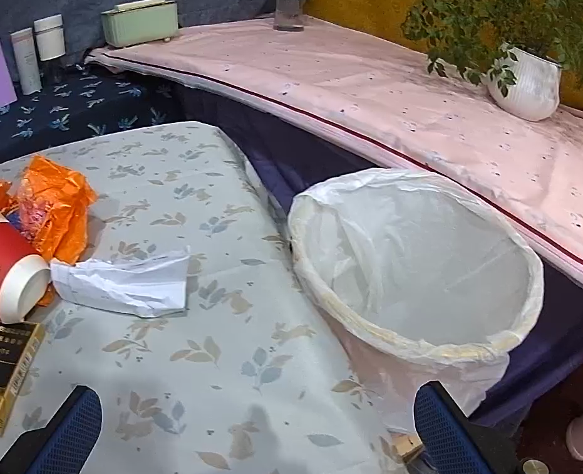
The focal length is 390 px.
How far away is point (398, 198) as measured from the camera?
44.4cm

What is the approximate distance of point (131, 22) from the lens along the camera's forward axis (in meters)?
0.831

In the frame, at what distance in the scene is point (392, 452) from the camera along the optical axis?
8.08 inches

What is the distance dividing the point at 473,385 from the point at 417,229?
0.221 m

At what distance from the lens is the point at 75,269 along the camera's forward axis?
0.840ft

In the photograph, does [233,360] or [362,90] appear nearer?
[233,360]

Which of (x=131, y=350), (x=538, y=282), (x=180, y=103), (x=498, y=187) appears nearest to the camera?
(x=131, y=350)

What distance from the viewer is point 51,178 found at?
31.3 centimetres

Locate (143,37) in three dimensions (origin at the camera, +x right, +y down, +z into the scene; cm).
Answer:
(-37.5, -54.0, 88.1)

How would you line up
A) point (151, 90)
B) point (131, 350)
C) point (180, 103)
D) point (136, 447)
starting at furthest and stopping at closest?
point (180, 103)
point (151, 90)
point (131, 350)
point (136, 447)

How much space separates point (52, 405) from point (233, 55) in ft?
2.516

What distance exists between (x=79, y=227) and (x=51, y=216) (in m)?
0.029

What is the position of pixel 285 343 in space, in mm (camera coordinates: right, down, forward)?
(-3, 72, 258)

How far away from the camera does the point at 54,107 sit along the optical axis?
0.735 m

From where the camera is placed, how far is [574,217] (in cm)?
37.8

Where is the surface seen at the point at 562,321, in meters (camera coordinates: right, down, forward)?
(0.448, 0.122, 0.511)

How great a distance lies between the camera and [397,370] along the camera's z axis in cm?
25.9

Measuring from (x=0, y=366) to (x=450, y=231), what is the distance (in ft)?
1.541

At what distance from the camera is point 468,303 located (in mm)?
433

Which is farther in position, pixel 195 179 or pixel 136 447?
pixel 195 179

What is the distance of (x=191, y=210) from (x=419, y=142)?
0.940 ft

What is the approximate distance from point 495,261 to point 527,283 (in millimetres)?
69

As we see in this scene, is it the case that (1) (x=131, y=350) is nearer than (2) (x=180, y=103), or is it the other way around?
(1) (x=131, y=350)
